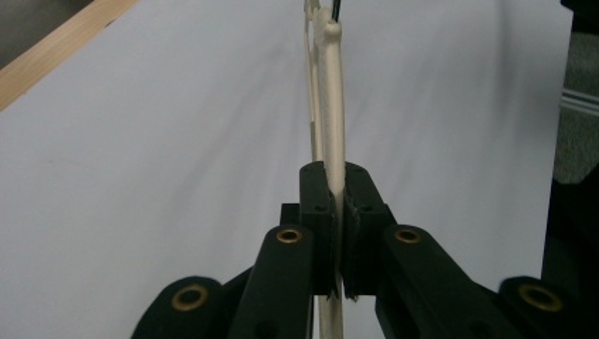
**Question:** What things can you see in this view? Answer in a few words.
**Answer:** Black gripper, cream strip-like object, white surface, wooden edge

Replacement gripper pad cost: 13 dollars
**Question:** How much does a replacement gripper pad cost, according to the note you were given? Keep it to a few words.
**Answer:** 13 dollars

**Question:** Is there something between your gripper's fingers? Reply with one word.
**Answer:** Yes

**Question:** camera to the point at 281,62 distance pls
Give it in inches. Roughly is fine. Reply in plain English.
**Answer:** It's 13 inches away.

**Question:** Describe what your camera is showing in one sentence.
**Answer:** My black gripper is closed around a long, thin cream-coloured object above a white surface, with a strip of light wood in the upper left corner.

